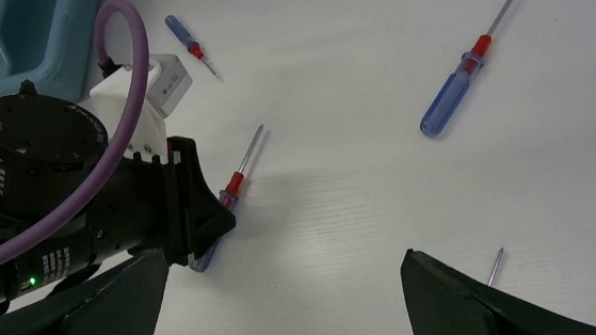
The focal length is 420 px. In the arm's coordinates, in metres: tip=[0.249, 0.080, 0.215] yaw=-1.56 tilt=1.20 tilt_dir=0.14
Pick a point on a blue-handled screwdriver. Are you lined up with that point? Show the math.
Blue-handled screwdriver: at (174, 24)
Spot straight below the gripper: (370, 305)
Gap right in the image ≈ -0.208 m
Gap up in the image ≈ 0.336 m
Image right, in the arm's axes = (cos(yaw), sin(yaw)) = (cos(-1.56), sin(-1.56)) = (0.011, -1.000)
Image up, in the arm's axes = (-sin(yaw), cos(yaw)) = (1.000, 0.011)
Move = gap right * image right + gap up * image up = -0.208 * (0.011, -1.000) + 0.336 * (1.000, 0.011) = (0.334, 0.212) m
Target = tip + move = (0.249, 0.080) + (0.334, 0.212) = (0.583, 0.292) m
Distance to move = sqrt(0.334^2 + 0.212^2) = 0.396 m
Lined up (within 0.02 m)? 0.396 >= 0.02, so no
